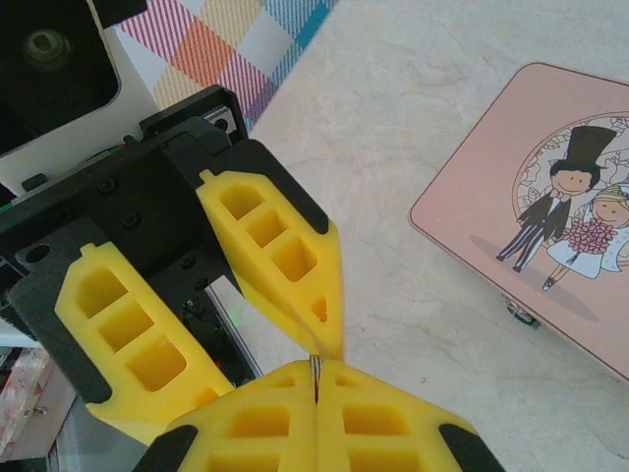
Question: Need depth of the pink tin @ [550, 196] from the camera. Answer in centimetres. No need to be exact. Tell me briefly.
Answer: About 29 centimetres from the camera.

Question: Estimate the extra distance from the camera to the point at [470, 291] compared with the tiny dark padlock @ [522, 315]. Answer in centimetres. No need to be exact. Answer in a sentence.
Answer: I'd say 8 centimetres.

Question: Does the point at [96, 161] appear deeper in the image than the point at [582, 264]?
Answer: No.

Question: If I drew a straight line from the point at [483, 194] to the pink tin @ [550, 196], how long would it be in centimetres? No need to be exact. Answer in a sentence.
Answer: I get 5 centimetres.

Question: What's the camera's distance to the point at [376, 122] in centimetres? No need to be exact. Tell me briefly.
Answer: 54 centimetres from the camera.

Question: I need to know which of the point at [483, 194] and the point at [609, 329] is farther from the camera. Tell me briefly.
Answer: The point at [483, 194], by depth.

Question: I want to know how far the point at [254, 302] is from the camera. Answer in centimetres. No need to be exact. Answer in a sentence.
Answer: The point at [254, 302] sits about 14 centimetres away.

